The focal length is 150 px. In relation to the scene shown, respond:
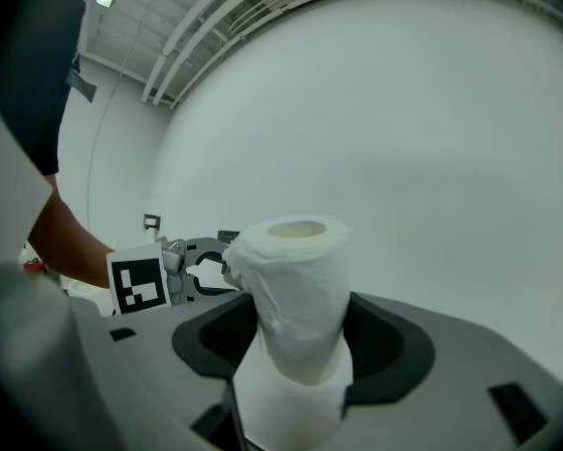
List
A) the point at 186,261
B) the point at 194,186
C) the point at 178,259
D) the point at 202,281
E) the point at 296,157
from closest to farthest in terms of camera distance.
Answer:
the point at 178,259 < the point at 186,261 < the point at 296,157 < the point at 202,281 < the point at 194,186

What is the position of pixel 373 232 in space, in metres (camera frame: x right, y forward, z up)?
(0.159, 0.234, -0.013)

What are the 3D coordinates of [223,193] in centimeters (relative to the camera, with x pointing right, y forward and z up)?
(-19.2, 48.6, 10.3)

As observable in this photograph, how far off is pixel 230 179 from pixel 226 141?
0.187m

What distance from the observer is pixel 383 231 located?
22.4 centimetres

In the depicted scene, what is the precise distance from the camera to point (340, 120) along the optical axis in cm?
28.1

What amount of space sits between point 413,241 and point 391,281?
7.7cm

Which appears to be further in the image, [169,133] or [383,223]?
[169,133]

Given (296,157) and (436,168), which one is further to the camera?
(296,157)

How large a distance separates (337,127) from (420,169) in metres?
0.197

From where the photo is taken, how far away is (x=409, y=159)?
0.658 ft

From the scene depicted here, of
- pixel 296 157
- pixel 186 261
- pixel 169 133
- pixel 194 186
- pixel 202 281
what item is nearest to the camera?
pixel 186 261

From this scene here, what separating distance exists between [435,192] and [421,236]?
79mm

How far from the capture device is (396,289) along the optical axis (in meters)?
0.202

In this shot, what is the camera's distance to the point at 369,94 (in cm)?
24.2

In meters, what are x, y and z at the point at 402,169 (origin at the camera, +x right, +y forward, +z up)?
(0.213, 0.208, 0.098)

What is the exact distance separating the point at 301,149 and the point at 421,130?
0.865 feet

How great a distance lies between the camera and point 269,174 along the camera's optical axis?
37.9 cm

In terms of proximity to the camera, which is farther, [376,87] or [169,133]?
[169,133]

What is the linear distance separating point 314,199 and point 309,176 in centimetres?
5.5

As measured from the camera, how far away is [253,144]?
1.416 ft

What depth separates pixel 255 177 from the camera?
40.8cm

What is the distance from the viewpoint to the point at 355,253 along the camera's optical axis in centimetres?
24.9
